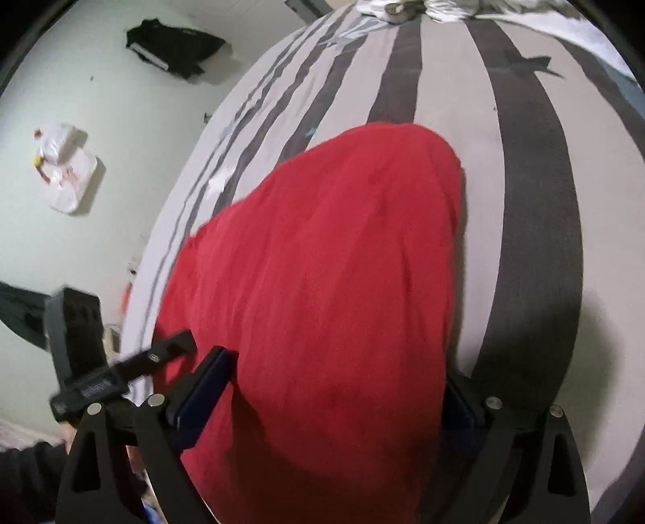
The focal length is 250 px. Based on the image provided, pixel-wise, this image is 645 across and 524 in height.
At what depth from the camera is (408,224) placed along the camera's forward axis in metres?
0.09

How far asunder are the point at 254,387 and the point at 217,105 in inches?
91.42

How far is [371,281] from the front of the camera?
8.8 cm

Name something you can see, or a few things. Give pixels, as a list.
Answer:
- white plastic bag (67, 165)
- black garment (173, 44)

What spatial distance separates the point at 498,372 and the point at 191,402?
11.7 centimetres

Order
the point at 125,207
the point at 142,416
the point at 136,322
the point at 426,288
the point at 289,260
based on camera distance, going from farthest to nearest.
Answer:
1. the point at 125,207
2. the point at 136,322
3. the point at 289,260
4. the point at 426,288
5. the point at 142,416

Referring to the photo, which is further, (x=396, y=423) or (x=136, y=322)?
(x=136, y=322)

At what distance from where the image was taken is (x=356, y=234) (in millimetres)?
95

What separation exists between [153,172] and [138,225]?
1.316 feet

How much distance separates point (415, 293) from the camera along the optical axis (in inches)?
3.27

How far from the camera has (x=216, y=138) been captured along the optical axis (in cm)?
45.5

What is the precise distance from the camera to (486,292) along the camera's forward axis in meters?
0.09

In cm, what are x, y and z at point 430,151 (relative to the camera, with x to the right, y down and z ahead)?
(5.0, -5.8, 9.7)

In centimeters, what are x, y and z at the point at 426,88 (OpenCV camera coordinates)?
(8.2, -14.8, 14.0)

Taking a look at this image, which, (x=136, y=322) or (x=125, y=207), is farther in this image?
(x=125, y=207)

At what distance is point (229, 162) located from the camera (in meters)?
0.32

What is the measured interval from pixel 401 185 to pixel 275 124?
0.25 m

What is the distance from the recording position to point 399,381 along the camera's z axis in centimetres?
7.4
